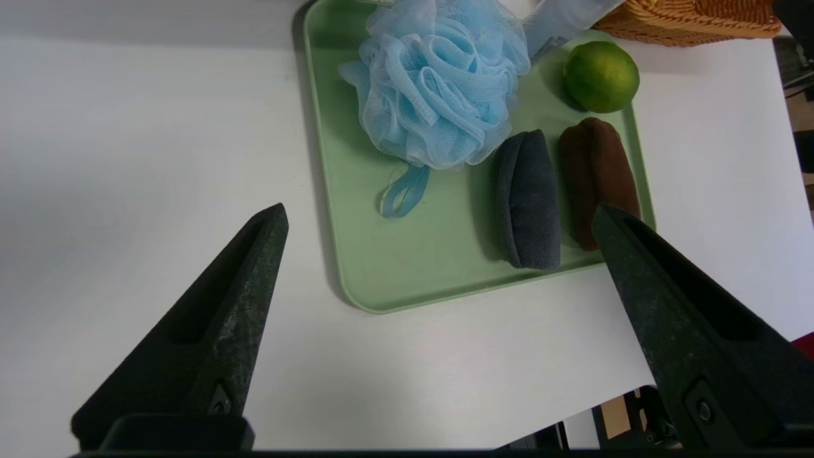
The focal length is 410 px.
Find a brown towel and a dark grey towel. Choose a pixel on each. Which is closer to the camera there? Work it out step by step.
Brown towel: at (594, 166), depth ≈ 39.3 cm
Dark grey towel: at (526, 182), depth ≈ 35.3 cm
Compare the depths: 35.3 < 39.3
Closer to the camera: dark grey towel
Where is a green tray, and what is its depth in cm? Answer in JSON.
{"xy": [420, 259], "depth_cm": 35.5}
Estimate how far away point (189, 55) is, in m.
0.303
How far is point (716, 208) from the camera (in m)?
0.534
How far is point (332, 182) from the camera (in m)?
0.332
